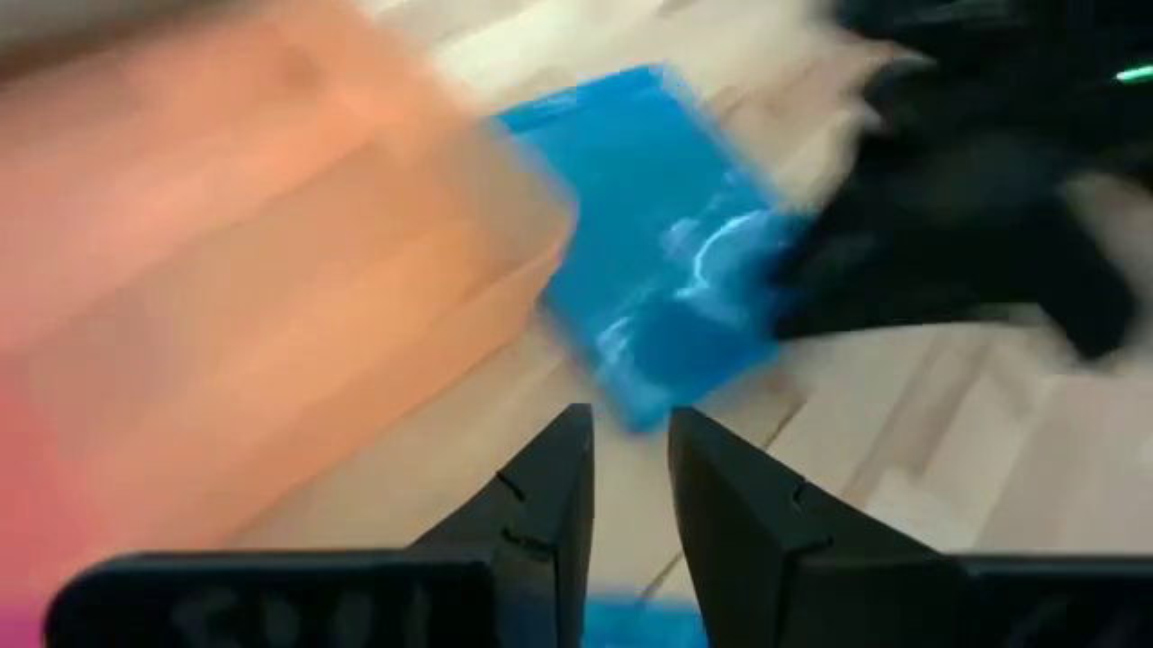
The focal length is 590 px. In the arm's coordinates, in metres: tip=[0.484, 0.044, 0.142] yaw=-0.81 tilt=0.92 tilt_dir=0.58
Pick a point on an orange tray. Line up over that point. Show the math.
Orange tray: at (271, 270)
Where the gripper would land: (524, 565)
Error right in the picture ≈ -0.123 m
Error up in the picture ≈ 0.120 m
Picture right, in the arm's axes = (cos(yaw), sin(yaw)) = (cos(-0.81), sin(-0.81)) = (0.689, -0.724)
Picture up, in the arm's axes = (-sin(yaw), cos(yaw)) = (0.724, 0.689)
Move = error right × picture right + error up × picture up = -0.123 × (0.689, -0.724) + 0.120 × (0.724, 0.689) = (0.002, 0.172) m
New position = tip + move = (0.484, 0.044) + (0.002, 0.172) = (0.486, 0.216) m
Distance to move = √(0.002² + 0.172²) = 0.172 m
Lined up already (within 0.02 m)? 0.172 ≥ 0.02, so no
